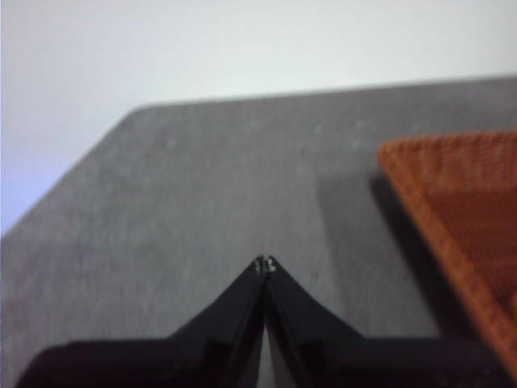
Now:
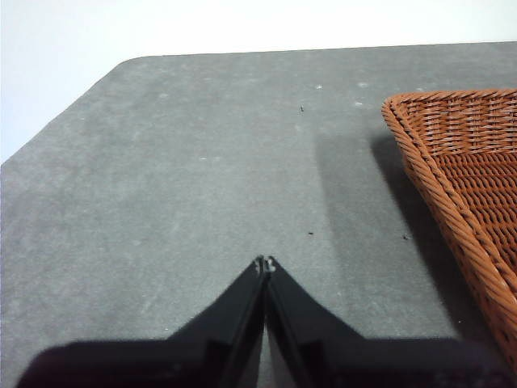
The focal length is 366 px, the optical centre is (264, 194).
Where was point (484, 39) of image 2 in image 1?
[475, 74]
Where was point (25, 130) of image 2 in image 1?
[40, 177]
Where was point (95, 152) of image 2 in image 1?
[109, 201]
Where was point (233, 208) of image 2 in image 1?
[240, 251]
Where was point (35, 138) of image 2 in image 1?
[52, 189]
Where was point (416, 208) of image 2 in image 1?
[414, 246]
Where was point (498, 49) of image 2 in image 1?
[488, 84]
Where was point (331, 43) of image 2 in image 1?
[328, 85]
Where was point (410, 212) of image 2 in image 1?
[409, 250]
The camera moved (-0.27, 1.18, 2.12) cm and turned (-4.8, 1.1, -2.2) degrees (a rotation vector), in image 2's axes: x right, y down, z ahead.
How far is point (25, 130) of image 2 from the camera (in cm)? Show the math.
In image 1: (40, 177)
Lens distortion: small
Corrected for the turn = (40, 177) rotated by (4.8, -1.1, 2.2) degrees = (30, 137)
Parallax in y = 137 − 130 = 7 px, too small to triangulate
Estimated depth ≈ 80.1 cm
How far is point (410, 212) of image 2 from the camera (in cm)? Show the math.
In image 1: (409, 250)
Lens distortion: small
Corrected for the turn = (409, 250) rotated by (4.8, -1.1, 2.2) degrees = (398, 224)
Parallax in x = 398 − 410 = -12 px
Pixels from centre = 398 − 264 = 134 px
Depth = (focal length × move right − pixels from centre × move ahead) ÷ parallax = (366 × (-0.27) − 134 × 2.12) ÷ (-12) = (-98.82 − 284.08) ÷ (-12) = -382.9 ÷ (-12) = 31.9 cm
